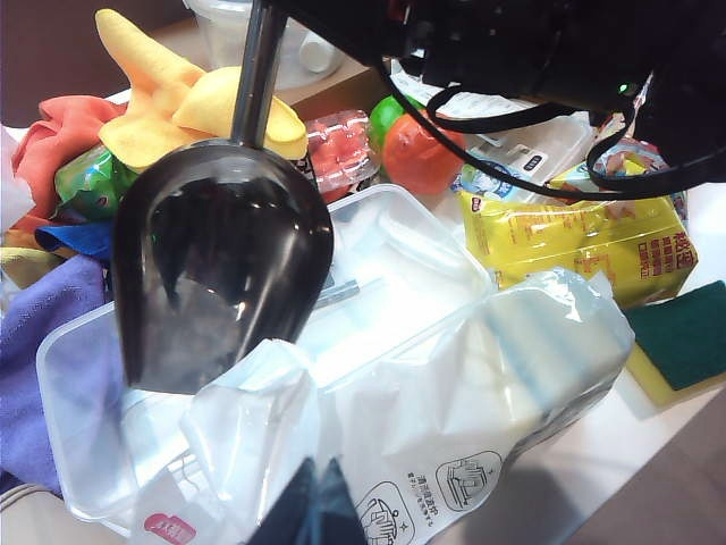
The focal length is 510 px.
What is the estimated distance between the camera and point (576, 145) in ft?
1.722

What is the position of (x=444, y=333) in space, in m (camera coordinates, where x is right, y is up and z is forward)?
(0.042, -0.035, 0.300)

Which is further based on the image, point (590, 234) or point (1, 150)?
point (1, 150)

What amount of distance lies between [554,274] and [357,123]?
0.268 meters

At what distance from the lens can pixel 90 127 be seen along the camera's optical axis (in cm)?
50.2

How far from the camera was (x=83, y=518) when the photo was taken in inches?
10.55

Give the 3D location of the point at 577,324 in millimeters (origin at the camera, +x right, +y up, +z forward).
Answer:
(122, -30, 308)

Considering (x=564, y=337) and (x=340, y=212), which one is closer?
(x=564, y=337)

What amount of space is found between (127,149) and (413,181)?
0.815ft

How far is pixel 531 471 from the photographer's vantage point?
0.364 metres

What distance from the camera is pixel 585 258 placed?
394 millimetres

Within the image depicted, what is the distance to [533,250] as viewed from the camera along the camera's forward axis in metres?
0.399

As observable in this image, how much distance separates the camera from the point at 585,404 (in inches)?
13.45

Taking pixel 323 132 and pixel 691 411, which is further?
pixel 323 132

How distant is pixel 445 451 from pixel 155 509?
156 millimetres

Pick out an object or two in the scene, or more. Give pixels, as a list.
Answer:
- open transparent plastic box (408, 273)

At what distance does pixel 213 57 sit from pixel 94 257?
228 millimetres

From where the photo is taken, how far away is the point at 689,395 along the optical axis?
385mm
